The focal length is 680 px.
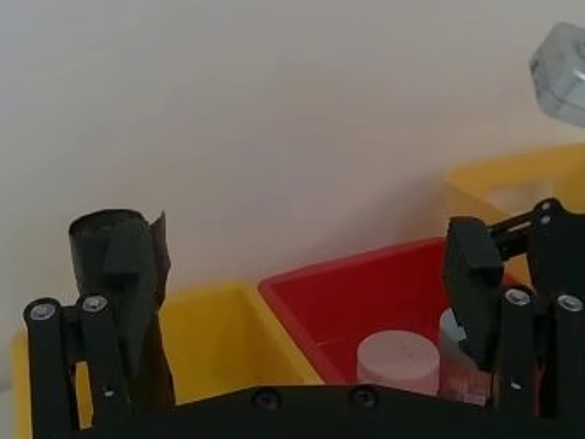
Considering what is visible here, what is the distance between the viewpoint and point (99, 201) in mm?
504

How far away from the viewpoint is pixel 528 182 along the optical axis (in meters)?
0.659

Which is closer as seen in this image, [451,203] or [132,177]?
[132,177]

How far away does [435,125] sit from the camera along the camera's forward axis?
23.97 inches

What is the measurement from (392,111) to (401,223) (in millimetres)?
111

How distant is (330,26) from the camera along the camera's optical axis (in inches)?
20.63

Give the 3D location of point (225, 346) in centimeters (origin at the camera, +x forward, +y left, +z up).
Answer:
(53.6, 5.3, -9.9)

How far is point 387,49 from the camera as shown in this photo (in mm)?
554

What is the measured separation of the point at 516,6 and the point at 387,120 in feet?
0.498

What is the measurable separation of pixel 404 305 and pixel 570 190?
0.215 metres

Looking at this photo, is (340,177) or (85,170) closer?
(85,170)

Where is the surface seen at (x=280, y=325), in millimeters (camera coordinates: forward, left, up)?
(497, 9, -76)

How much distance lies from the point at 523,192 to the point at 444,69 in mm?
159

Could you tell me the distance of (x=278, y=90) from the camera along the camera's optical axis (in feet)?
1.738

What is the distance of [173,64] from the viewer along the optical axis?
1.592 feet

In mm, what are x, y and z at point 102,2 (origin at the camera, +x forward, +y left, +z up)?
(446, 128, 146)

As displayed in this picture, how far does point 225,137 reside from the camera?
0.527m

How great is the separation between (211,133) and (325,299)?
169mm

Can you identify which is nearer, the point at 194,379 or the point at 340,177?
the point at 194,379

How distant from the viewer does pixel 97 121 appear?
480 millimetres

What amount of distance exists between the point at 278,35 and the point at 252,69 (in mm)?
33
